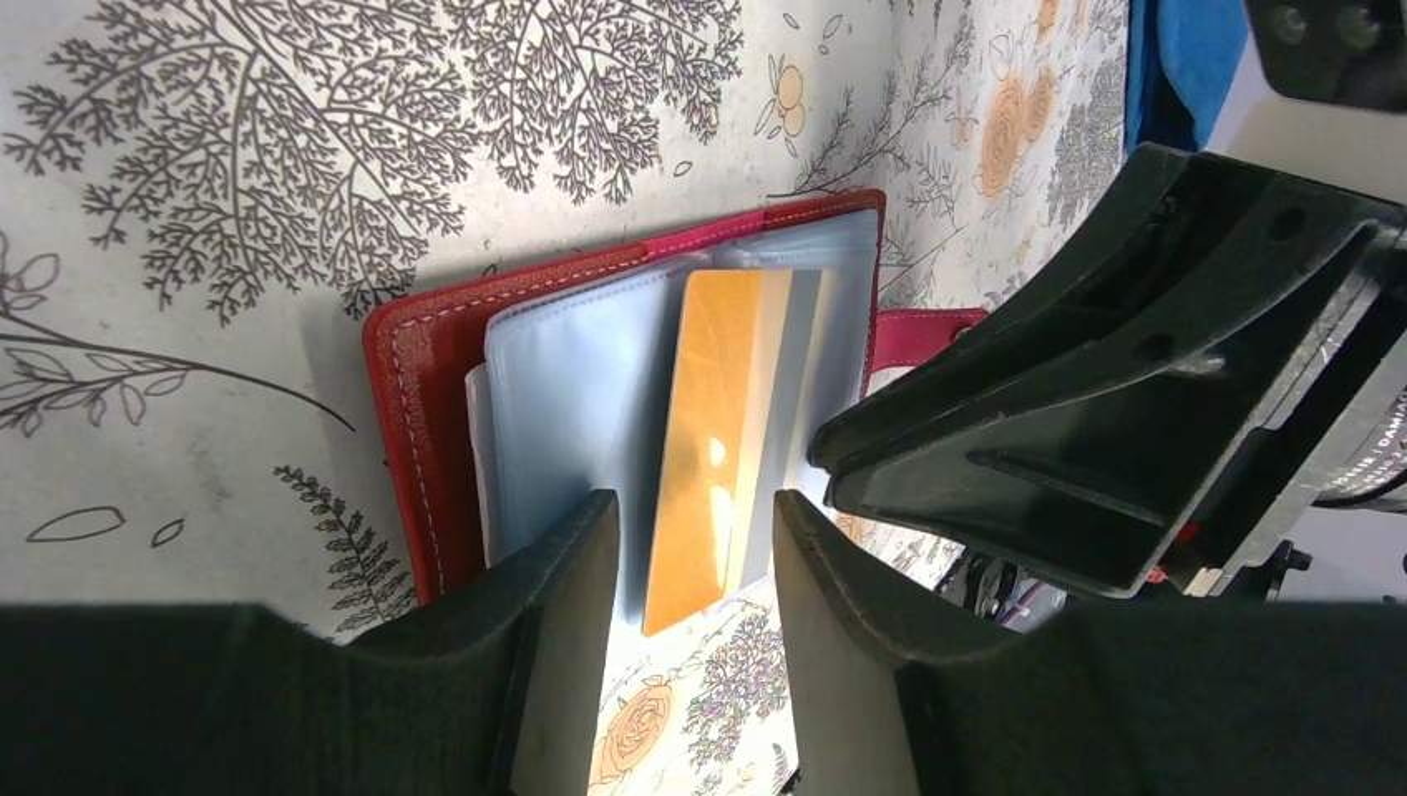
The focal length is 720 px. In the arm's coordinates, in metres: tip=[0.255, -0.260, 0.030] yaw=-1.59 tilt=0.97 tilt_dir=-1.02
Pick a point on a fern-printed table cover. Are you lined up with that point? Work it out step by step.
Fern-printed table cover: pixel (286, 161)
Going straight down, the gripper lands at: (670, 484)
Gap right in the image ≈ -0.058 m
Gap up in the image ≈ 0.069 m
Image right, in the arm's axes = (cos(yaw), sin(yaw)) = (cos(-1.59), sin(-1.59)) = (-0.019, -1.000)
Image up, in the arm's axes = (-sin(yaw), cos(yaw)) = (1.000, -0.019)
Move = gap right · image right + gap up · image up = -0.058 · (-0.019, -1.000) + 0.069 · (1.000, -0.019) = (0.070, 0.057) m
New position = tip + move = (0.255, -0.260) + (0.070, 0.057) = (0.325, -0.203) m
Distance to move = √(0.070² + 0.057²) = 0.090 m
Lined up (within 0.02 m)? 0.090 ≥ 0.02, so no
